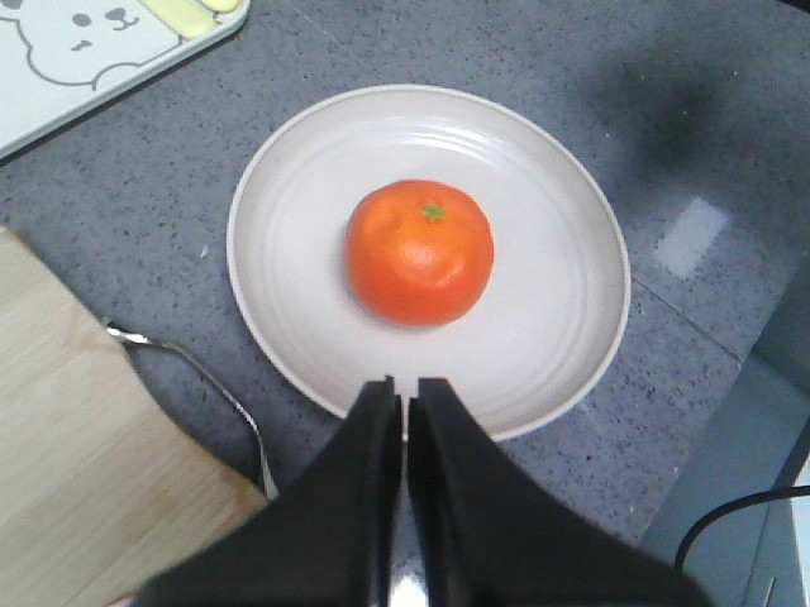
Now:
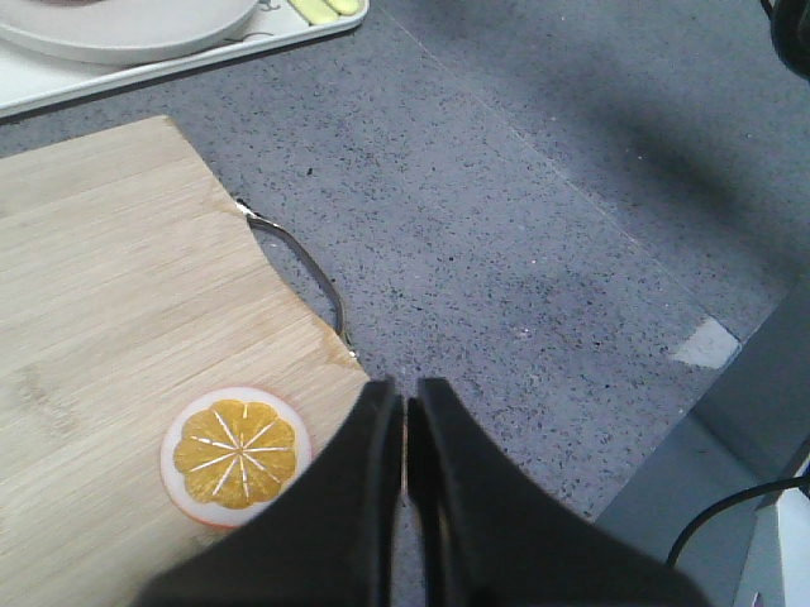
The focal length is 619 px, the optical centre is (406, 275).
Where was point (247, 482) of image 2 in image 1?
out of view
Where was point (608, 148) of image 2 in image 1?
[565, 129]
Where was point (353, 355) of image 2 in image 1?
hidden
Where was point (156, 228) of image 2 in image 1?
[11, 394]
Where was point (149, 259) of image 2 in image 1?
[8, 442]
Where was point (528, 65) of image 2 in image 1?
[459, 32]
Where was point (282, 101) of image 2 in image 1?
[159, 157]
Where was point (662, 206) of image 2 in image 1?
[635, 195]
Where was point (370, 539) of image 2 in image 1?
on the gripper
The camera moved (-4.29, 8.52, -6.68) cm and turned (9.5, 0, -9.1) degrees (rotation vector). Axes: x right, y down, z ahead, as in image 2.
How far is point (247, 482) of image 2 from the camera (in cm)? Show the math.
Same point in image 1: out of view, so can't triangulate
Depth ~ 24.6 cm
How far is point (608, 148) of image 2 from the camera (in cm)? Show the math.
Same point in image 1: (565, 129)
Lens distortion: small
Without the rotation = (565, 129) rotated by (-9.5, 0, 9.1) degrees = (574, 260)
Parallax in y = 260 - 148 = 112 px
Pixels from centre = 260 - 275 = -15 px
Depth = (focal length * move down - pixels from centre * move ahead) / parallax = (619 * 8.52 - (-15) * (-6.68)) / 112 = (5273.88 - 100.2) / 112 = 5173.68 / 112 = 46.2 cm
